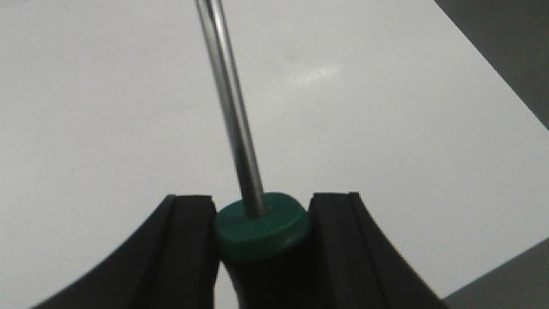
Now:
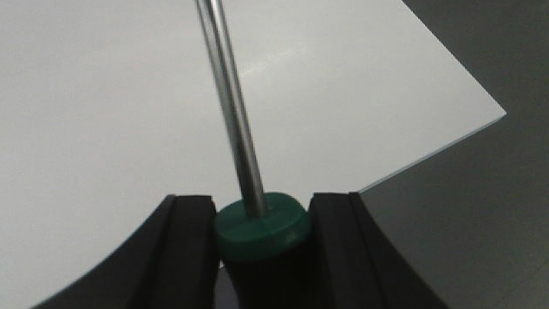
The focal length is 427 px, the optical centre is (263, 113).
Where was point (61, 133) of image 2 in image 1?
[141, 205]
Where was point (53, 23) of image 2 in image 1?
[131, 76]
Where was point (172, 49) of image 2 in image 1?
[252, 110]
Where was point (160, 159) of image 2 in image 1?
hidden
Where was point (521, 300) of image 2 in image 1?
out of view
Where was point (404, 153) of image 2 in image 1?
[505, 245]
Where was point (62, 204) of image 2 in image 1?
hidden
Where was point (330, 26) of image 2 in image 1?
[416, 89]
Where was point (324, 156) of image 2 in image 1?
[419, 245]
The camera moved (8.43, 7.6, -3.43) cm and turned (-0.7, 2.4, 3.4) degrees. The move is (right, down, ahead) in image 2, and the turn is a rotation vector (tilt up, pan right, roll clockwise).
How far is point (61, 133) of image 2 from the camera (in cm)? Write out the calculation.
In image 1: (141, 205)
Lens distortion: small
Corrected for the turn = (141, 205) rotated by (0.7, -2.4, -3.4) degrees = (127, 208)
Parallax in y = 208 − 133 = 75 px
Pixels from centre = 208 − 113 = 95 px
Depth = (focal length × move down − pixels from centre × move ahead) / parallax = (427 × 7.6 − 95 × (-3.43)) / 75 = (3245.2 − (-325.85)) / 75 = 3571.05 / 75 = 47.6 cm
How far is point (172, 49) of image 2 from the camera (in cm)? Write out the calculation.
In image 1: (252, 110)
Lens distortion: small
Corrected for the turn = (252, 110) rotated by (0.7, -2.4, -3.4) degrees = (234, 106)
Parallax in x = 234 − 172 = 62 px
Pixels from centre = 234 − 263 = -29 px
Depth = (focal length × move right − pixels from centre × move ahead) / parallax = (427 × 8.43 − (-29) × (-3.43)) / 62 = (3599.61 − 99.47) / 62 = 3500.14 / 62 = 56.5 cm
